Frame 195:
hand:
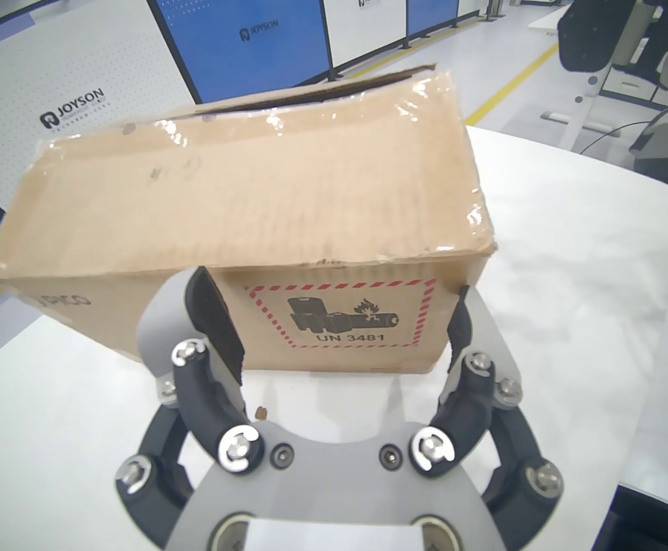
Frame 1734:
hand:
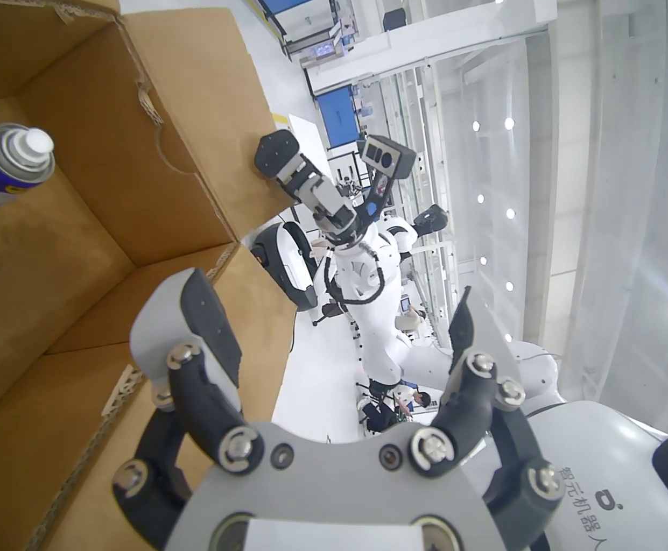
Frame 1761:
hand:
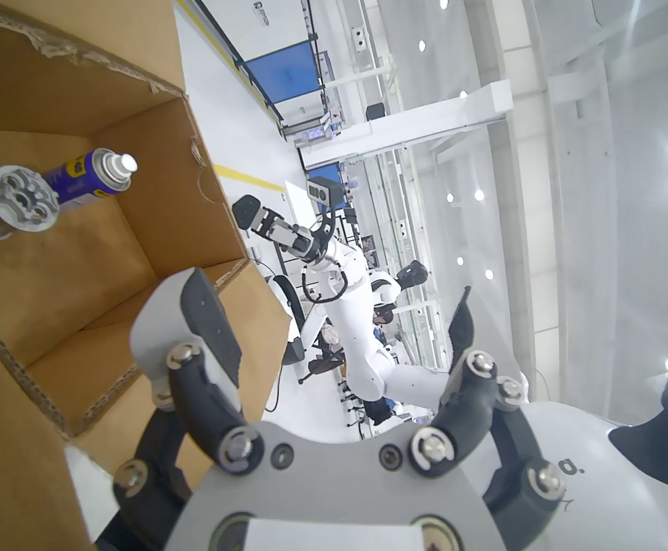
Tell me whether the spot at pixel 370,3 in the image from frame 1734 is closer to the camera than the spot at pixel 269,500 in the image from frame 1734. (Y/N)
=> N
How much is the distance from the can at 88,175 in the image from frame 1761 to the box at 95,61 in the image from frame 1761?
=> 0.099 m
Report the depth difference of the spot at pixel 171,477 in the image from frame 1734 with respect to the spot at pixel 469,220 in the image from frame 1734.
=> -6.320 m
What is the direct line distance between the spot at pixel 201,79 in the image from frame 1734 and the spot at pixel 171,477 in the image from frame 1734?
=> 0.337 m
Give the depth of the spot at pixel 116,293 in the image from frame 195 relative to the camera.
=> 0.137 m
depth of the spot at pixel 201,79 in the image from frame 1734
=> 0.259 m
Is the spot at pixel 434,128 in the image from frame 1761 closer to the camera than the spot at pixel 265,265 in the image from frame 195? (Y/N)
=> N
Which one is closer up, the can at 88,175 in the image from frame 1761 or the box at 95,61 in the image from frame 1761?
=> The box
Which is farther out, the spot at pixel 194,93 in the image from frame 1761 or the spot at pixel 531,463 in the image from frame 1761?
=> The spot at pixel 194,93 in the image from frame 1761
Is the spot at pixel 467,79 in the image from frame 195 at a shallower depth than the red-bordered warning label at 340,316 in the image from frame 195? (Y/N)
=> N
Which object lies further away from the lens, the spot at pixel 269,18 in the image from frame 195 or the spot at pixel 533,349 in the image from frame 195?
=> The spot at pixel 269,18 in the image from frame 195
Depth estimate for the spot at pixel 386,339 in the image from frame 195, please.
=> 0.167 m
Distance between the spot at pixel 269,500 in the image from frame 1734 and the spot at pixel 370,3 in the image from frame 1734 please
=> 6.703 m
